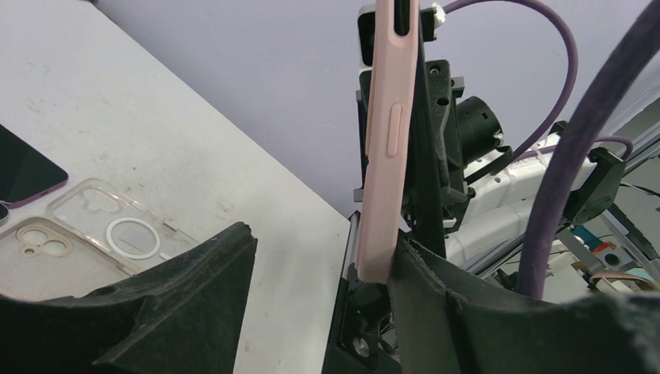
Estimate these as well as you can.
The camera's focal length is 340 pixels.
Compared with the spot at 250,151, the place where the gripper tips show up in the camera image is lower.
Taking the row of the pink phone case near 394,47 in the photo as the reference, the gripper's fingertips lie below it.
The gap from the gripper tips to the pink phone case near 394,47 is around 80 mm.
